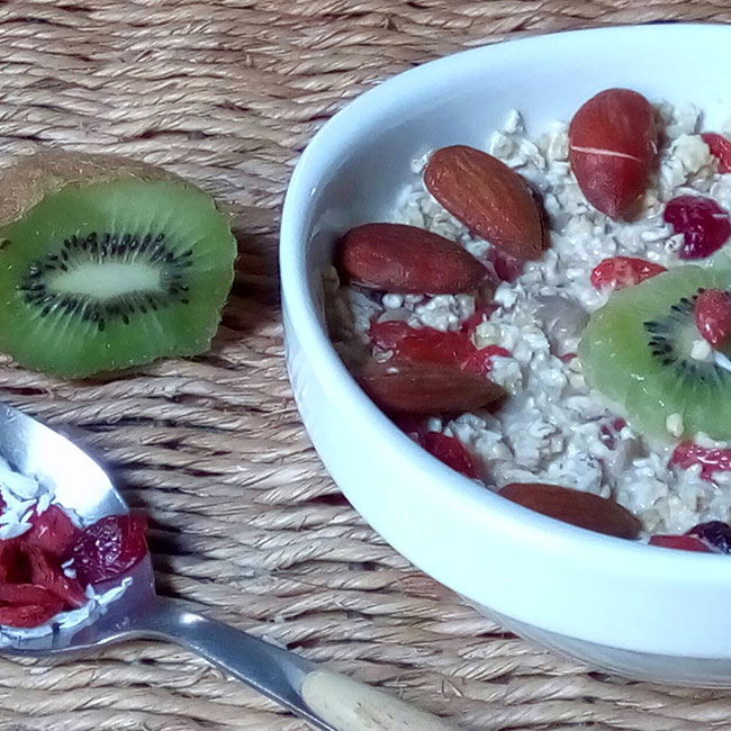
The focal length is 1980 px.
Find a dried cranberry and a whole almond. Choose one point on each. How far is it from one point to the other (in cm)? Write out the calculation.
Dried cranberry: at (422, 343), depth ≈ 29.9 cm
Whole almond: at (406, 261), depth ≈ 30.2 cm
Gap in the image plane ≈ 1.3 cm
Depth gap = 30.2 - 29.9 = 0.3 cm
Straight-line distance = √(gap in the image plane² + depth gap²) = √(1.3² + 0.3²) = 1.3 cm
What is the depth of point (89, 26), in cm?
36.7
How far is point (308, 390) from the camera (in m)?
0.28
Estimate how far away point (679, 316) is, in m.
0.30
